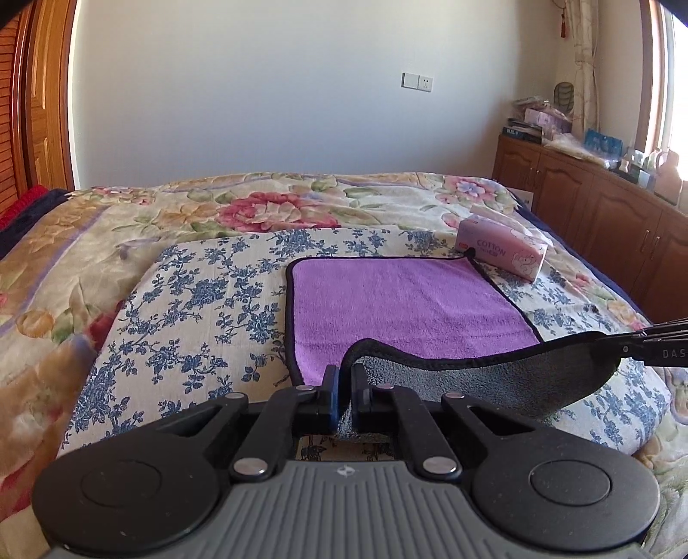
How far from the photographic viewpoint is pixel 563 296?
0.435 m

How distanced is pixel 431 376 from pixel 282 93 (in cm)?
160.8

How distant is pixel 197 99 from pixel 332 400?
1.711m

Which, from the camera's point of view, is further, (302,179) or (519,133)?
(519,133)

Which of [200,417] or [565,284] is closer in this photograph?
[200,417]

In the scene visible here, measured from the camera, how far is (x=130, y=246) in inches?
19.53

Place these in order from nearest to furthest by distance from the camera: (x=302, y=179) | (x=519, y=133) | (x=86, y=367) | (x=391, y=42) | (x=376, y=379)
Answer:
1. (x=376, y=379)
2. (x=86, y=367)
3. (x=302, y=179)
4. (x=391, y=42)
5. (x=519, y=133)

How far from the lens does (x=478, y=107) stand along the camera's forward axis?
151.3 cm

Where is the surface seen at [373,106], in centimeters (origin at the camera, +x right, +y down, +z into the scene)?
(13.3, -99.7, 145.6)

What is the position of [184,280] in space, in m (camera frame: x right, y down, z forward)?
(-0.216, -0.023, 0.386)

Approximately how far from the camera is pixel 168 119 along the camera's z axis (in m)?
1.261

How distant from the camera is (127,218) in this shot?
588 millimetres

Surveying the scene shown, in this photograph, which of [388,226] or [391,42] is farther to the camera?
[391,42]

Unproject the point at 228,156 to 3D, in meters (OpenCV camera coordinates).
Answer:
(-0.616, -0.732, 1.462)

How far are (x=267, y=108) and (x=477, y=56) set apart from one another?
122.8 centimetres

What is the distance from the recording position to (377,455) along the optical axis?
0.671ft

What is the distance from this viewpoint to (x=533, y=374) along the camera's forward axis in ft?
0.664

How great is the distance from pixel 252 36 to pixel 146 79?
58.1 cm

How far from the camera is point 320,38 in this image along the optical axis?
3.918ft

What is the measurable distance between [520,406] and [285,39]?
67.50 inches

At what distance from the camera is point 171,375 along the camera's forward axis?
0.819 ft

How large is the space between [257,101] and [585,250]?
5.619 feet

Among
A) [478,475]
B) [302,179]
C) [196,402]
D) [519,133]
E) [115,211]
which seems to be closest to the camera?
[478,475]
